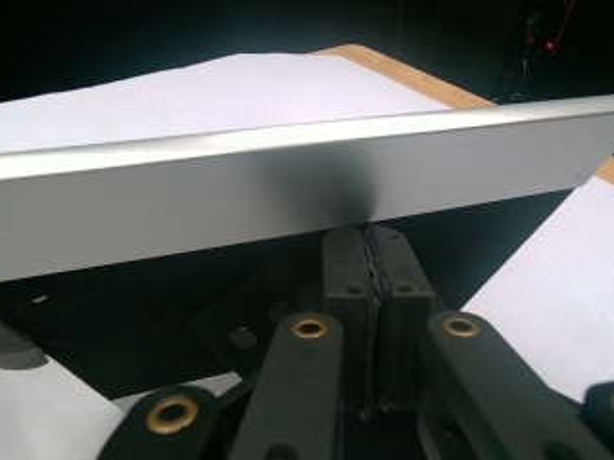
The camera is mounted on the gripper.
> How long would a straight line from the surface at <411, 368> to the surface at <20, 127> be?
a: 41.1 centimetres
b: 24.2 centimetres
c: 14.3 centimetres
a
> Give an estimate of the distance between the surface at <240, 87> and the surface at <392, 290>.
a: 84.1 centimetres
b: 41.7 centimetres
b
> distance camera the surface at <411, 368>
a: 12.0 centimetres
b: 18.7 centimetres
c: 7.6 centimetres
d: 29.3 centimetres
c
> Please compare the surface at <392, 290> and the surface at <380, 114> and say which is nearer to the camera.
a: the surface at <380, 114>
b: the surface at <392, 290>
b
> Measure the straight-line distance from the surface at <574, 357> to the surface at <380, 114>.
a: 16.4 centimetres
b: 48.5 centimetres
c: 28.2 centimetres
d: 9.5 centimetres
c
